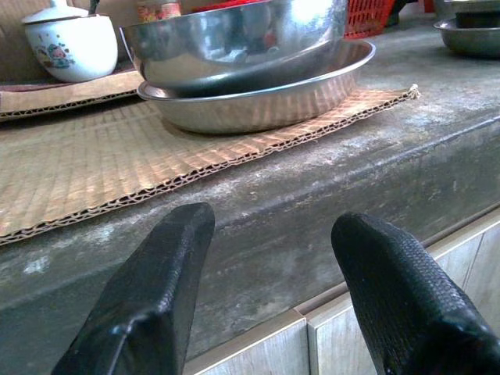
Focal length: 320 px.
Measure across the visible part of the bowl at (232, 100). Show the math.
Real span ≈ 12.3 cm
Endpoints: (163, 115), (358, 74)
Span in pixels = √((358 - 163)² + (115 - 74)²) = 199 px
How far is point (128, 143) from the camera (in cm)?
21.2
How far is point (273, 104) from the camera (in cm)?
17.0
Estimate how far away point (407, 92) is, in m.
0.19
